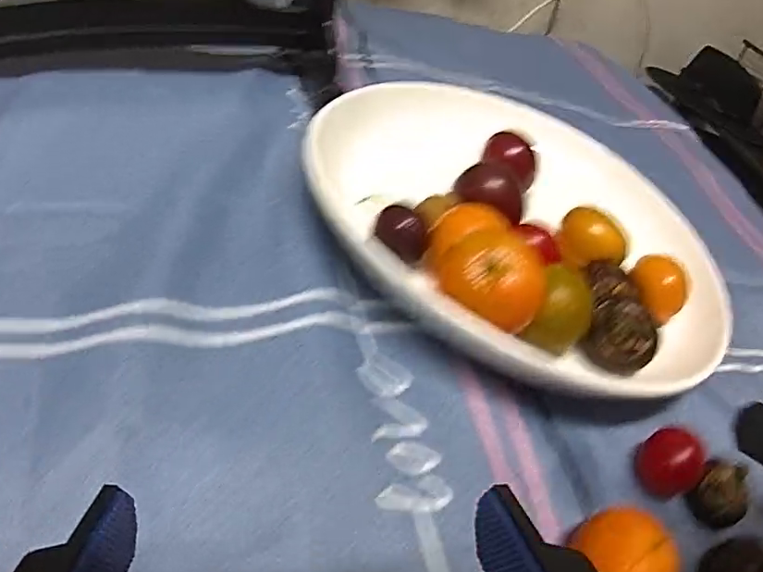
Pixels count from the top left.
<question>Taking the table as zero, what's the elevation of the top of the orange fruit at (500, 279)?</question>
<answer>about 5.4cm</answer>
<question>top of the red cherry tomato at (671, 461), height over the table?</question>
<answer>about 2.5cm</answer>
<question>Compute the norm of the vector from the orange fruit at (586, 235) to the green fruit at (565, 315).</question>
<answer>about 7.6cm</answer>
